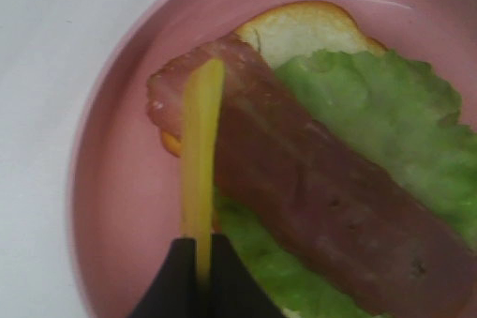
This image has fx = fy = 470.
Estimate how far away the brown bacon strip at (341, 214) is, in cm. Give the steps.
Physical size ≈ 15.2 cm
Edge pixels: (171, 61), (455, 317)
Apparent size = √((455 − 171)² + (317 − 61)²) = 382 px
Distance from the camera = focal length × physical size / apparent size = 470 × 15.2 / 382 = 18.7 cm
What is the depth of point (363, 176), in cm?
18.4
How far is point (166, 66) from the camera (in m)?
0.192
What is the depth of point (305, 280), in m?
0.187
